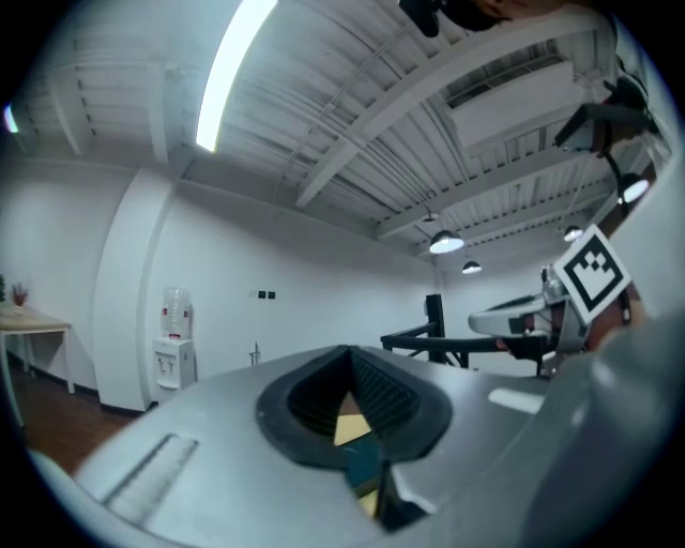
what depth is point 414,179 at
[m] Tell me briefly.
Answer:
Close to 1.90 metres.
At what distance from the camera does point 237,158 appear (m)? Tell me briefly.
Answer:
I'd estimate 1.39 metres.
How far away does point 378,172 sit from the point where this was shot (m)? Tell me briefly.
Answer:
That's 1.83 metres.
